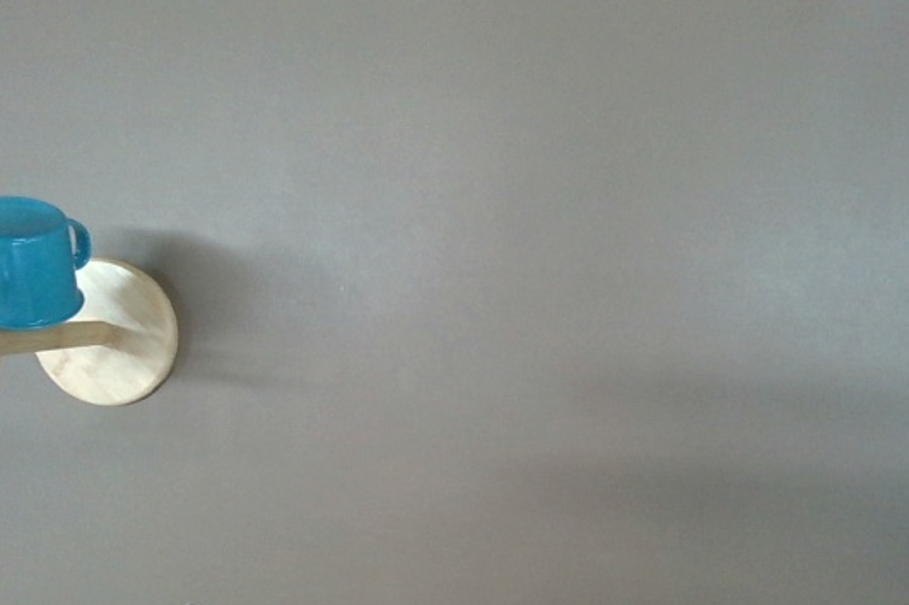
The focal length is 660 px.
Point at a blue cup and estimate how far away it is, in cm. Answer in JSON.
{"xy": [26, 252], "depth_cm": 43.1}
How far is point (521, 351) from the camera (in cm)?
57.7
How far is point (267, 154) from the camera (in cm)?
56.3
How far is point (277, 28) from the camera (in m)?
0.549
